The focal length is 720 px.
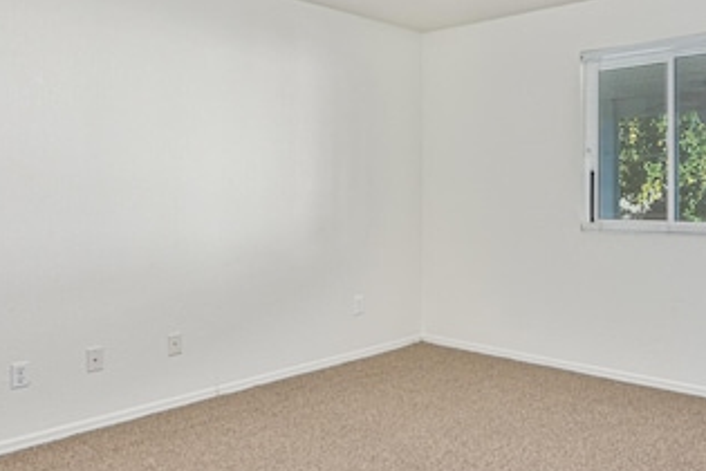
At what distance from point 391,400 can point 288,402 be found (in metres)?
0.57

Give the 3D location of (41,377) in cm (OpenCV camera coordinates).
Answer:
(-142, 66, 380)

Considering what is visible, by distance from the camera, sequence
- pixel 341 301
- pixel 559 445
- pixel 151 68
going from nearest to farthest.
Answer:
pixel 559 445, pixel 151 68, pixel 341 301

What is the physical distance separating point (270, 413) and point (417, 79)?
8.85 feet

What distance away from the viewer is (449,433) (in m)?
3.51

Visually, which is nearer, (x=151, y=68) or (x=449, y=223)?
(x=151, y=68)

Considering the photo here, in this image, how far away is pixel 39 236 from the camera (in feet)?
12.3

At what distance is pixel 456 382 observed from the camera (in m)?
4.40

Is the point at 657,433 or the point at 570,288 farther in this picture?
the point at 570,288

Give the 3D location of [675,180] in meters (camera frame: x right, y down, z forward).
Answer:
(1.89, -0.32, 3.97)

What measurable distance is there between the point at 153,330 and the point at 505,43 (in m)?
2.84

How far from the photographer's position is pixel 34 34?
367 centimetres

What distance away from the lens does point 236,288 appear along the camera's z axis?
14.8 feet

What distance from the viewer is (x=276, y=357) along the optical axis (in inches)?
185

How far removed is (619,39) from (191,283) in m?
2.90

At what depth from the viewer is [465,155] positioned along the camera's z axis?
5159 mm

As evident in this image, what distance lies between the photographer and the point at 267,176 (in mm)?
4619

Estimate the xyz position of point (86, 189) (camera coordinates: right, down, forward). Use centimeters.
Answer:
(-128, -24, 389)

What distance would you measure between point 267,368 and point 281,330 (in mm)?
239

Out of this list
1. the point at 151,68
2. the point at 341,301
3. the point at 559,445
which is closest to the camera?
the point at 559,445

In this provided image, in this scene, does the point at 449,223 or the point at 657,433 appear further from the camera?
the point at 449,223

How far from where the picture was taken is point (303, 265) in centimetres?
481

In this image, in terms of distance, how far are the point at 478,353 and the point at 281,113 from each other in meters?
2.13
